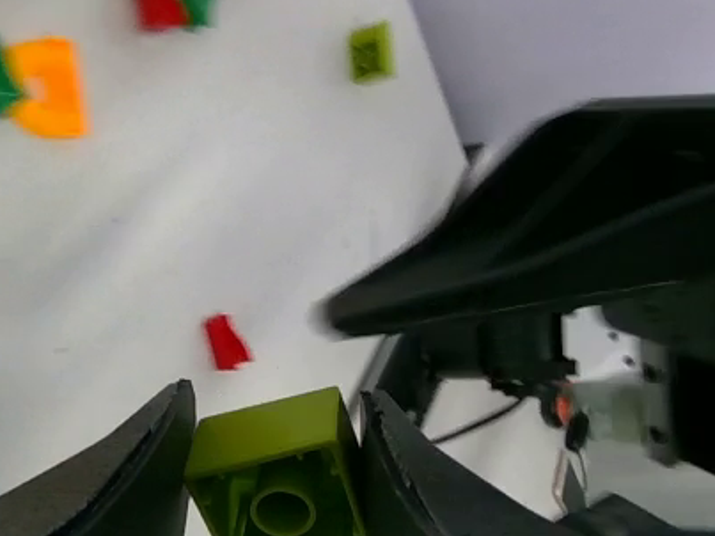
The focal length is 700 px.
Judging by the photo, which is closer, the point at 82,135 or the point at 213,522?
the point at 213,522

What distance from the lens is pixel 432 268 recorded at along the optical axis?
147 mm

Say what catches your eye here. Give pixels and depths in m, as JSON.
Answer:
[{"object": "small red brick", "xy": [224, 341], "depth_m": 0.420}, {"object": "lime brick", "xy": [369, 50], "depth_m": 0.592}]

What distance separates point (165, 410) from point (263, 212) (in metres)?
0.37

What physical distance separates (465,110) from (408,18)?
5.92 inches

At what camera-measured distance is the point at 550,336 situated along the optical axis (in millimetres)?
551

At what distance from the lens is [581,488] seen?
42.11 inches

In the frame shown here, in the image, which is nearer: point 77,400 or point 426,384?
point 77,400

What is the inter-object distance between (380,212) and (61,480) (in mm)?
541

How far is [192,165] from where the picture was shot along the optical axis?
424 mm

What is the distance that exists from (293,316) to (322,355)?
4.6cm

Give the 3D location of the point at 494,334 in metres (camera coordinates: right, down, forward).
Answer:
(0.113, 0.056, 0.585)

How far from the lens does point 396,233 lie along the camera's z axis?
2.110ft

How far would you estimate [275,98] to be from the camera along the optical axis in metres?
0.50

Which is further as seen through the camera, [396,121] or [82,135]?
[396,121]

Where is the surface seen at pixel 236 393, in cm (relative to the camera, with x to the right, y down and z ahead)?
(-7.8, 8.1, 44.0)

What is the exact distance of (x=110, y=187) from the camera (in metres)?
0.37

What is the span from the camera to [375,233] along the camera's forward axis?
61.1cm
